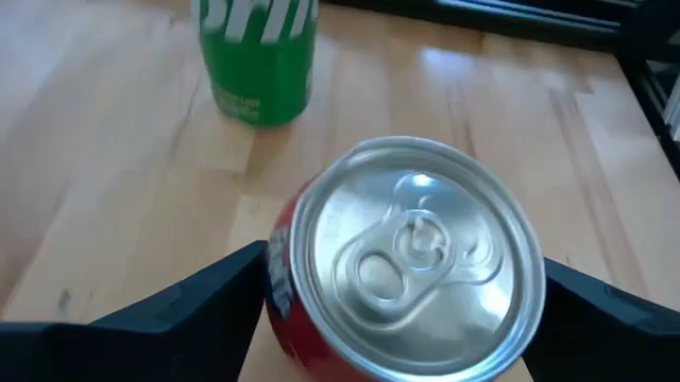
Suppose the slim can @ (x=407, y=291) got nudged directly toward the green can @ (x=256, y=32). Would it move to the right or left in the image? left
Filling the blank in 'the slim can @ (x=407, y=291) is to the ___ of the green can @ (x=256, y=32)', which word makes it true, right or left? right
